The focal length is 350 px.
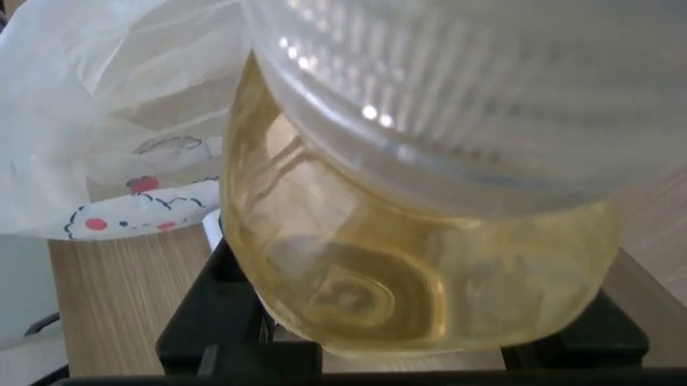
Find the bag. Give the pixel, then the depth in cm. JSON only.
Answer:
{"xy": [106, 129], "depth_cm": 34.4}

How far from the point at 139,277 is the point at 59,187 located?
10.6 centimetres

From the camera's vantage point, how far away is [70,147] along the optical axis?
31.0cm

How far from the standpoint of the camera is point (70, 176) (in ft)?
1.014

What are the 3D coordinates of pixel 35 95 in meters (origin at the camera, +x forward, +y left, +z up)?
(0.284, 0.251, 0.077)

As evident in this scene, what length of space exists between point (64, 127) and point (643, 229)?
51.5 centimetres

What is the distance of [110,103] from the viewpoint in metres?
0.343

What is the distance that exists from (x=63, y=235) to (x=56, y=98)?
11.9 cm

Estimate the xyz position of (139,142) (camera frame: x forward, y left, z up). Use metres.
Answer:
(0.370, 0.217, 0.051)

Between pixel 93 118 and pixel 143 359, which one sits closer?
pixel 143 359

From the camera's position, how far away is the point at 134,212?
0.277 meters

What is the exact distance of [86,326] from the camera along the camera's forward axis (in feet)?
0.848

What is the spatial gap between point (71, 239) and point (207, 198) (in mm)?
109

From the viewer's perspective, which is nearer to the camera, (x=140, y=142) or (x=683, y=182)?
(x=683, y=182)

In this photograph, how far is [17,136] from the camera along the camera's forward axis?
285mm

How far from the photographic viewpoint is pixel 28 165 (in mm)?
283

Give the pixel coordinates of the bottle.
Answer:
[429, 214]

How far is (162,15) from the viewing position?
12.48 inches
